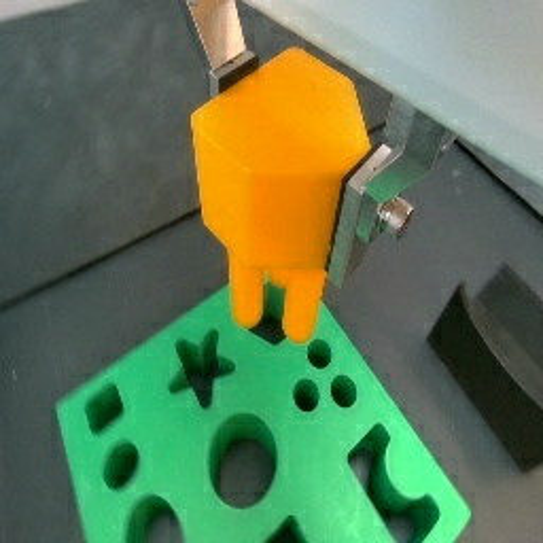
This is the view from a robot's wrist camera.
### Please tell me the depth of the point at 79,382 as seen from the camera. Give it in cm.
Depth: 33.2 cm.

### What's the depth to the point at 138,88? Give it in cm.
About 39.5 cm from the camera.

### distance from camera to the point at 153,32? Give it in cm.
39.5 cm, roughly.

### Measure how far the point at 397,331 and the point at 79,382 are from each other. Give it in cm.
33.5 cm or so.

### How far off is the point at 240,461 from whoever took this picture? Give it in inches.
Maybe 11.7 in.

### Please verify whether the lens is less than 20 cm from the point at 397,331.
No

